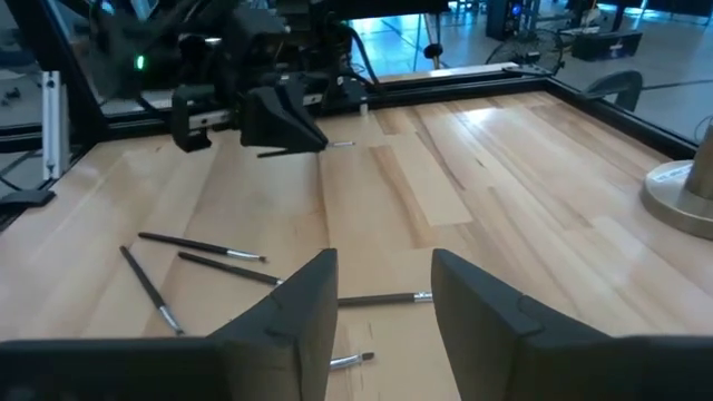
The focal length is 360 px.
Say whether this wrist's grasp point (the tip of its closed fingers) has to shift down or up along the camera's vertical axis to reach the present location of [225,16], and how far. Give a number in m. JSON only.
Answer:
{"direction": "up", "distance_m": 0.186}

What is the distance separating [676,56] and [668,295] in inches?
171.93

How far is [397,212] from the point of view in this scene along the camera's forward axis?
0.35 meters

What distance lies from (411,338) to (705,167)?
0.28 metres

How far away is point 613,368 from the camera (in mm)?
43

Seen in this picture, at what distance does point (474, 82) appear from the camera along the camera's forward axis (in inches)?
23.63

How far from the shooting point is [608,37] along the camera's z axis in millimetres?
3313

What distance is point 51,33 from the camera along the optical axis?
46.0cm

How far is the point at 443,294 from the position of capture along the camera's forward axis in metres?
0.09

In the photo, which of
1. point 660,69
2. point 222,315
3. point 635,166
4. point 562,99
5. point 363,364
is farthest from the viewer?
point 660,69

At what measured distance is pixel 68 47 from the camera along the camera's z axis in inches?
18.88

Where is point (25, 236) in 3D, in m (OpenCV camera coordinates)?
(-0.328, 0.034, 0.357)

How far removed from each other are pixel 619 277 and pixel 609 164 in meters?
0.18

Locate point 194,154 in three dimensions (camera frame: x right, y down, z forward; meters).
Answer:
(-0.213, -0.065, 0.483)

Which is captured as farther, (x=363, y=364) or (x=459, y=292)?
(x=363, y=364)

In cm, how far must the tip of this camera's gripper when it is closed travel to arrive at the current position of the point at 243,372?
7.7

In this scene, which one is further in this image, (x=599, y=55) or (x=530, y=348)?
(x=599, y=55)

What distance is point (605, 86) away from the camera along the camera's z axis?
1.656 feet

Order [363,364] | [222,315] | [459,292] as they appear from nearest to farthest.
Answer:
[459,292] → [363,364] → [222,315]

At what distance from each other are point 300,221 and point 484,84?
41.8 centimetres

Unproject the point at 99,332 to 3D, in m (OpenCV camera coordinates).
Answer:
(-0.181, 0.093, 0.256)

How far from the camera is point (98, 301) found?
28.0cm

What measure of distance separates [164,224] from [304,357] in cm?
35.0

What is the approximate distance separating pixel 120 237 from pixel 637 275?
44.3cm

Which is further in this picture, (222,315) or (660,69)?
(660,69)

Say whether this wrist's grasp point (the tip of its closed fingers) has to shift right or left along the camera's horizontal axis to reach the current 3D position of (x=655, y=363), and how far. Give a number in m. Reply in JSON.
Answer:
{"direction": "right", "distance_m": 0.021}

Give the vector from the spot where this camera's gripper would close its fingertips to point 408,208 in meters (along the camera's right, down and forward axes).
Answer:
(0.043, -0.013, 0.244)
